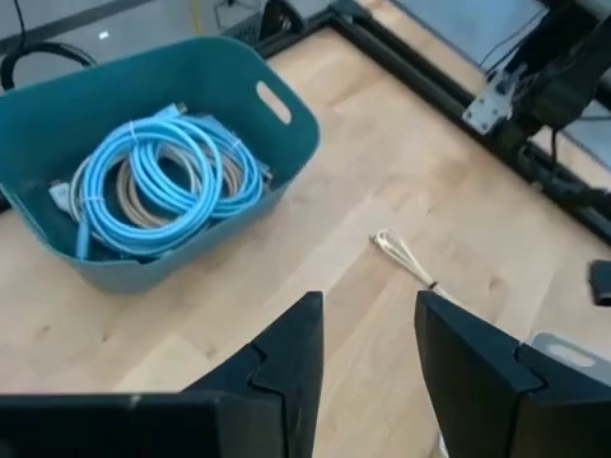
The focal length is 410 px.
Measured from the fingertips, the blue bin at column 41, row 127 is 15.9 in away.
